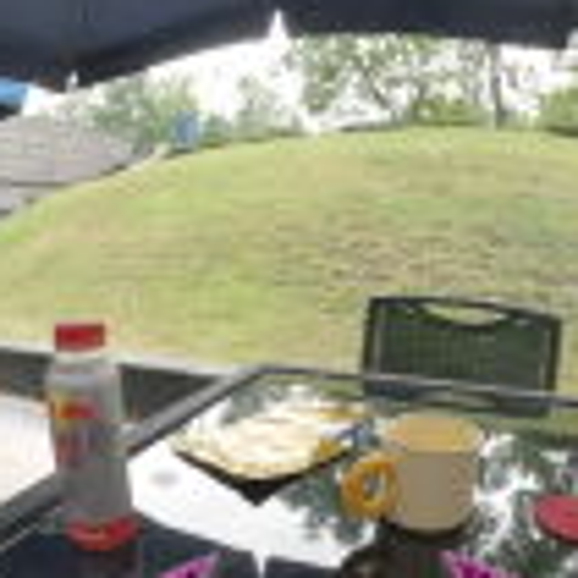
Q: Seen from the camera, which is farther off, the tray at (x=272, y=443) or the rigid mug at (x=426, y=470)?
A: the tray
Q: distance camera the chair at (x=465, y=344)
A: around 106.7 cm
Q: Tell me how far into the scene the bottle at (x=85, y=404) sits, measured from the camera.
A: around 30.6 cm
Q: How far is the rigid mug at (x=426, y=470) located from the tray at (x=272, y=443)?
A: around 23.1 cm
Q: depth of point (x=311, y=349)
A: around 314.7 cm
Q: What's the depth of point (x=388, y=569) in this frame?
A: around 30.7 cm
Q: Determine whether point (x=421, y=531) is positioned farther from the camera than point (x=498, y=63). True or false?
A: false
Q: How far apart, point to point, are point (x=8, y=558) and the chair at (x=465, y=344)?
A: around 101.3 cm
